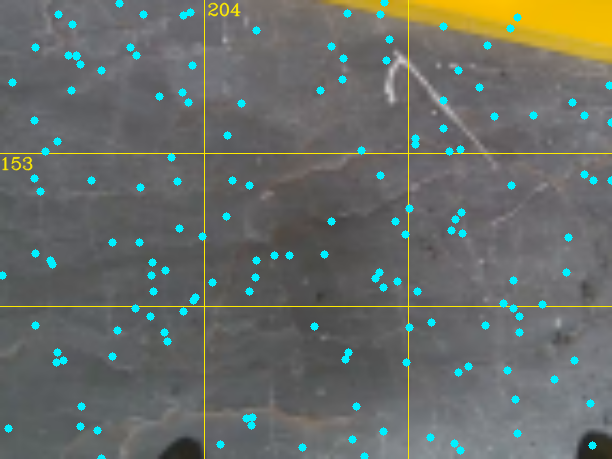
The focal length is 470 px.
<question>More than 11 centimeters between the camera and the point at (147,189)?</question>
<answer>yes</answer>
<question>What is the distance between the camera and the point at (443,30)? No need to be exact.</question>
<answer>approx. 22 centimeters</answer>
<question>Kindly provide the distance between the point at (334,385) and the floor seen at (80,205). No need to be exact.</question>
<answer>approx. 12 centimeters</answer>
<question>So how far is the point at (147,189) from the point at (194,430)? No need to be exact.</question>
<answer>approx. 9 centimeters</answer>
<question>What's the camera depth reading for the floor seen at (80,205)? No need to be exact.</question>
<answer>approx. 20 centimeters</answer>
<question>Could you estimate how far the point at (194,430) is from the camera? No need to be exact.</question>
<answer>approx. 19 centimeters</answer>
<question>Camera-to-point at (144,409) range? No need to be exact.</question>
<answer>approx. 19 centimeters</answer>
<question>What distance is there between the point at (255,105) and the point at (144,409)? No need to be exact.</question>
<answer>approx. 12 centimeters</answer>
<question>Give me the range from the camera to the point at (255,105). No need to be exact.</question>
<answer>approx. 21 centimeters</answer>
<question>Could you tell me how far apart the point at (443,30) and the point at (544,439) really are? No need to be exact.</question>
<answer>approx. 18 centimeters</answer>
